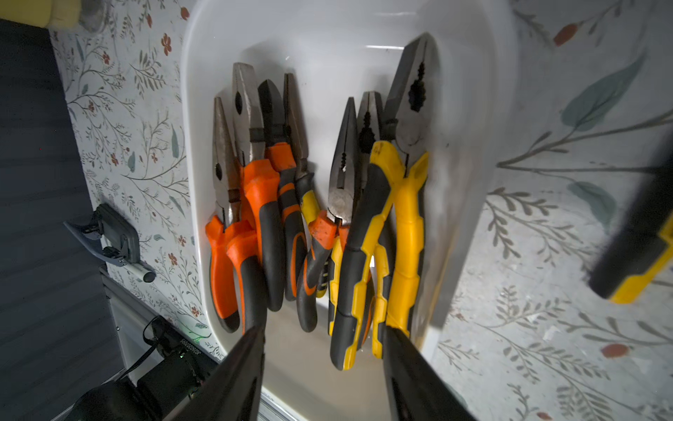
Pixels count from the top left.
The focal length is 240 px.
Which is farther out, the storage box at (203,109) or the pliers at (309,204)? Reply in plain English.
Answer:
Given the storage box at (203,109) and the pliers at (309,204), the farther one from the lens is the pliers.
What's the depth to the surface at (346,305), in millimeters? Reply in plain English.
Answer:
The surface at (346,305) lies at roughly 133 millimeters from the camera.
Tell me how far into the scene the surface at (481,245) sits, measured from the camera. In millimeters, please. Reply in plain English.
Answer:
The camera is separated from the surface at (481,245) by 144 millimeters.
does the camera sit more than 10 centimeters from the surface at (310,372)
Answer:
yes
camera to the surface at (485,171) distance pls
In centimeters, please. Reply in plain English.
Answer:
The surface at (485,171) sits 7.9 centimeters from the camera.
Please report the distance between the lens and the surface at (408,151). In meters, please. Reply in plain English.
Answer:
In this image, the depth of the surface at (408,151) is roughly 0.131 meters.
